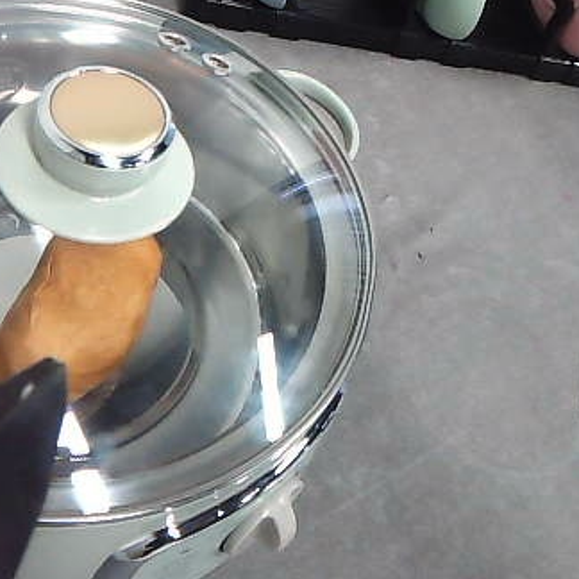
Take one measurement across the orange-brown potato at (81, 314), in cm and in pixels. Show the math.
True size ≈ 4.9 cm
Opposite edges: (29, 283), (132, 344)
Size in pixels = √((132 − 29)² + (344 − 283)²) = 120 px
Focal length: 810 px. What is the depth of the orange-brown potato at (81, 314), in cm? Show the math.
Distance from the camera = focal length × true size / size in pixels = 810 × 4.9 / 120 = 33.1 cm
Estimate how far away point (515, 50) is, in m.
0.71
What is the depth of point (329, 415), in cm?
31.7
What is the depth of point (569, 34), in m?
0.70
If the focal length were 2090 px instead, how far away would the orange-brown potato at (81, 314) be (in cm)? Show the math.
Distance from the camera = focal length × true size / size in pixels = 2090 × 4.9 / 120 = 85.3 cm
